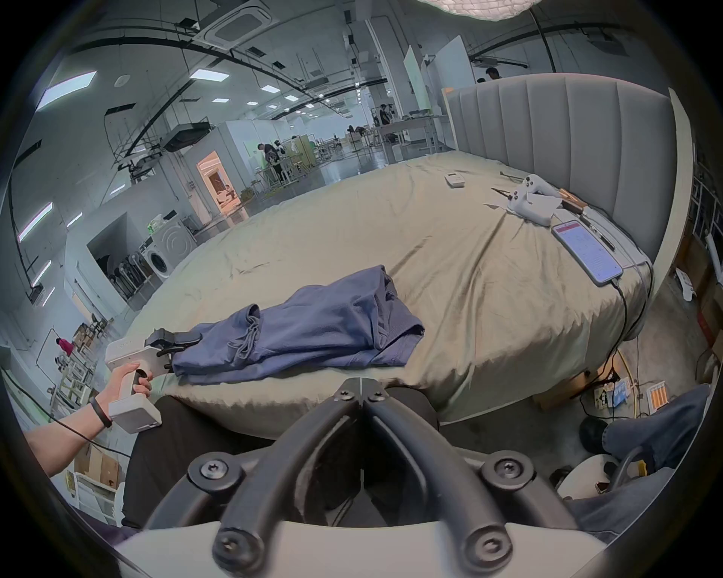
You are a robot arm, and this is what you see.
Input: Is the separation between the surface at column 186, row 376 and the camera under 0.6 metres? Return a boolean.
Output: true
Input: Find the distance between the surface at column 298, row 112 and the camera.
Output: 5.214 metres
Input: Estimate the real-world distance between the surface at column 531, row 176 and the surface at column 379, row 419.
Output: 0.678 metres
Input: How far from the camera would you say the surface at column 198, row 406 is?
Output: 0.273 metres
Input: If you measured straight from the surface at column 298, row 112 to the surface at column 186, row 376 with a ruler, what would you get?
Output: 7.894 metres
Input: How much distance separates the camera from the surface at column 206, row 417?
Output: 0.292 metres
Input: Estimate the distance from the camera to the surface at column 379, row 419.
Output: 0.073 metres
